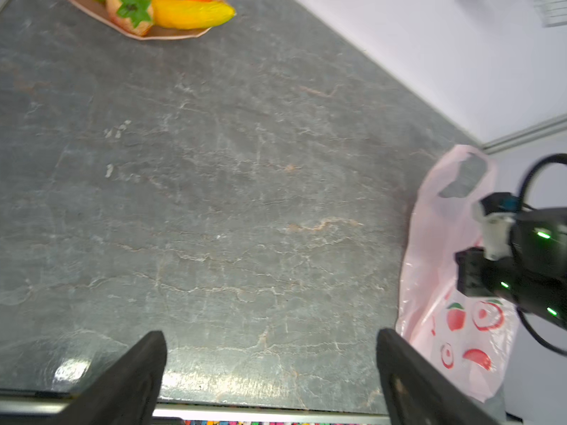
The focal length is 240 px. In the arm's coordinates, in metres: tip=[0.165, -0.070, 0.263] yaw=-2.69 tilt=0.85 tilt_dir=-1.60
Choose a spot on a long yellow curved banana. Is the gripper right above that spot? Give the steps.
Long yellow curved banana: pixel (175, 13)
Where the gripper would land: (174, 297)
Error right in the image ≈ -0.039 m
Error up in the image ≈ 0.338 m
Image right, in the arm's axes = (cos(yaw), sin(yaw)) = (cos(-2.69), sin(-2.69)) = (-0.900, -0.436)
Image up, in the arm's axes = (-sin(yaw), cos(yaw)) = (0.436, -0.900)
Move = error right × image right + error up × image up = -0.039 × (-0.900, -0.436) + 0.338 × (0.436, -0.900) = (0.182, -0.287) m
New position = tip + move = (0.165, -0.070) + (0.182, -0.287) = (0.347, -0.357) m
Distance to move = √(0.182² + (-0.287)²) = 0.340 m
Lined up (within 0.02 m)? 0.340 ≥ 0.02, so no
